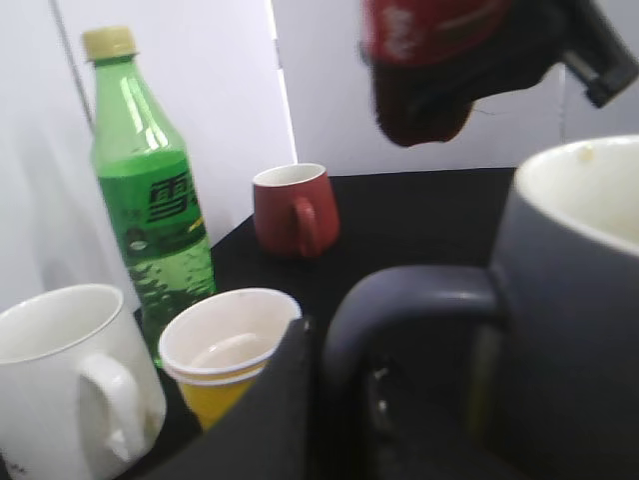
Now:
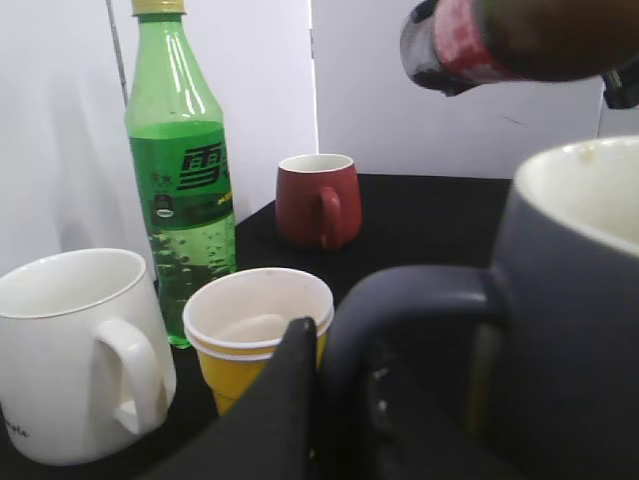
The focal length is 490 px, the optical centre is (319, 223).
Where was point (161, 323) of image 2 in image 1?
[144, 351]
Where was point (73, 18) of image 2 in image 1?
[33, 64]
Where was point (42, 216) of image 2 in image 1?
[22, 258]
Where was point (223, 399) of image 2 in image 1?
[206, 421]
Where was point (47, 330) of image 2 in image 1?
[32, 372]
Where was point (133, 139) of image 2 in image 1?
[101, 179]
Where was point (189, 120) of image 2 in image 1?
[152, 154]
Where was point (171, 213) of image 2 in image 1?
[144, 245]
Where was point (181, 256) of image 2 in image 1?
[159, 284]
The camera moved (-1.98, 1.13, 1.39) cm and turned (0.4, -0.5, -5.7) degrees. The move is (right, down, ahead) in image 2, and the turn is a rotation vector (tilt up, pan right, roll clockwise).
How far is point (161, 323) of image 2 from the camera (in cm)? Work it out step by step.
Same point in image 1: (144, 351)
Lens distortion: small
Corrected for the turn = (144, 351) rotated by (-0.4, 0.5, 5.7) degrees = (137, 336)
Shift in x = 137 - 161 = -24 px
Pixels from centre = 137 - 319 = -182 px
Depth = (focal length * move right - pixels from centre * move ahead) / shift = (490 * (-1.98) - (-182) * 1.39) / (-24) = (-970.2 - (-252.98)) / (-24) = -717.22 / (-24) = 29.9 cm
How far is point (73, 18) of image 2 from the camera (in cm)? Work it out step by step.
Same point in image 1: (33, 64)
Lens distortion: small
Corrected for the turn = (33, 64) rotated by (-0.4, 0.5, 5.7) degrees = (56, 41)
Shift in y = 41 - 18 = 23 px
Pixels from centre = 41 - 223 = -182 px
Depth = (focal length * move down - pixels from centre * move ahead) / shift = (490 * 1.13 - (-182) * 1.39) / 23 = (553.7 - (-252.98)) / 23 = 806.68 / 23 = 35.1 cm
